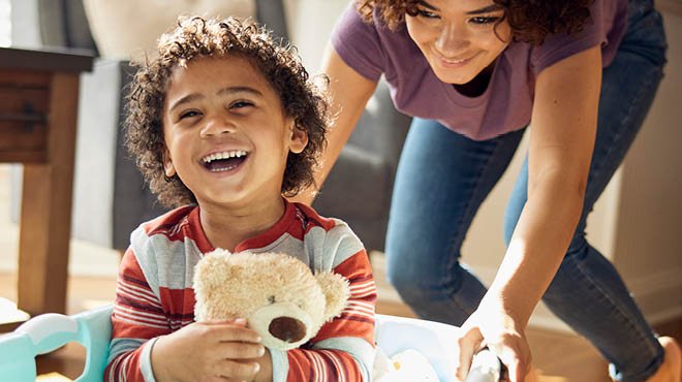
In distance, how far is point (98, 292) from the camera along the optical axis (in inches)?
96.1

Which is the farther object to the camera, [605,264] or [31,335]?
[605,264]

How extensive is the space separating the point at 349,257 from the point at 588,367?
131cm

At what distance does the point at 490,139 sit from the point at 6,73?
980 millimetres

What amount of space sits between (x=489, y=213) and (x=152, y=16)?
1.21m

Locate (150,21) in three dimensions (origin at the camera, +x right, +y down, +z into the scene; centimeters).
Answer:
(-52, -46, 206)

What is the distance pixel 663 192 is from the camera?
237 cm

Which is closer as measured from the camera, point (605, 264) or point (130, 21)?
point (605, 264)

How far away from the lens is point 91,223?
1.87m

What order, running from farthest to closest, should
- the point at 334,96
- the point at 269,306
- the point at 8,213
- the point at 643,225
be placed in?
the point at 8,213
the point at 643,225
the point at 334,96
the point at 269,306

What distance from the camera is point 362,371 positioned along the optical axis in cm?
80

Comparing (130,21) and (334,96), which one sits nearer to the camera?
(334,96)

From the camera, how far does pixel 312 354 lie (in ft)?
2.50

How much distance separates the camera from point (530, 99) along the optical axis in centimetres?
110

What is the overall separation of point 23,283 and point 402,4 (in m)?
1.18

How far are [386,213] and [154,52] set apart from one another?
1068 mm

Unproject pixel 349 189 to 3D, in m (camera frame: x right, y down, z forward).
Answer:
(0.02, 0.00, 1.97)

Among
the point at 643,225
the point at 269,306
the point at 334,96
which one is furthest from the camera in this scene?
the point at 643,225

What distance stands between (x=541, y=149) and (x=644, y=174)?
1.48 metres

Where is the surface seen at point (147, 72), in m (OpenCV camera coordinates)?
(-0.23, -0.14, 0.91)

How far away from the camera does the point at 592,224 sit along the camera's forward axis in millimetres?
2199

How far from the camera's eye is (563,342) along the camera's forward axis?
216cm

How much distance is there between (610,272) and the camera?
4.15ft
